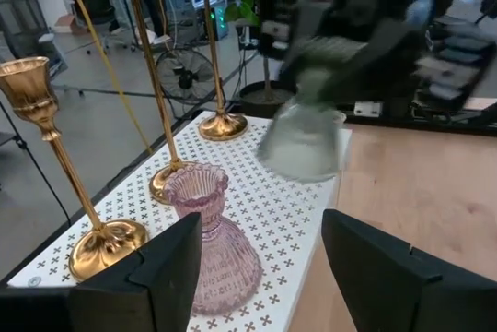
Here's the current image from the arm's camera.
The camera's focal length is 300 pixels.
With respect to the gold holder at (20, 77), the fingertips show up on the right side of the frame.
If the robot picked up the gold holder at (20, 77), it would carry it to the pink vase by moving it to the right in the frame.
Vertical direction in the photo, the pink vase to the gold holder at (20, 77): up.
